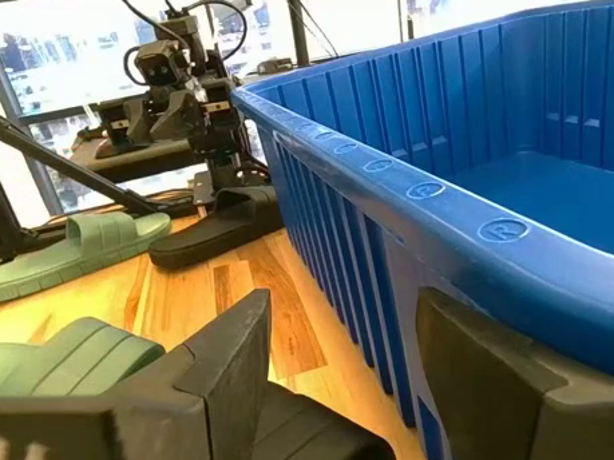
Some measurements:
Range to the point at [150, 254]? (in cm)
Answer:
58.7
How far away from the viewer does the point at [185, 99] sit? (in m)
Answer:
0.555
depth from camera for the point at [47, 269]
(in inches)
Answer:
23.5
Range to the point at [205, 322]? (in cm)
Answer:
45.4
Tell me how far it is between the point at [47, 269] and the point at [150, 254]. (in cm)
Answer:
15.2
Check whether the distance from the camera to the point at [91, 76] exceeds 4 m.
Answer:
no
